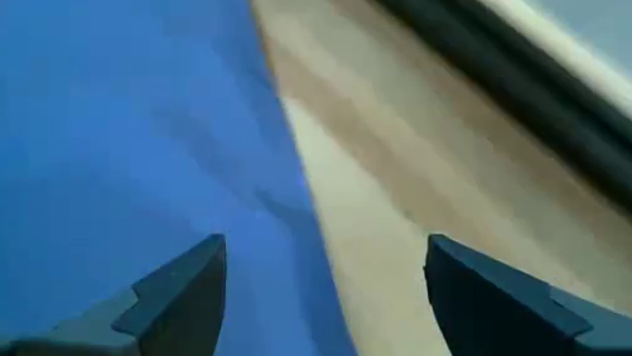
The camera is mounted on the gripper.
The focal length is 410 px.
What's the camera depth reading for the point at (x=591, y=152) (millimetres)?
Around 155 mm.
how far away is the blue paper located at (x=77, y=145) from the camera in this shot
In millimetres, please.
Around 192 mm.
Tell me how far into the scene the point at (x=225, y=123) sits, measured from the camera. In millimetres, please.
Around 185 mm.
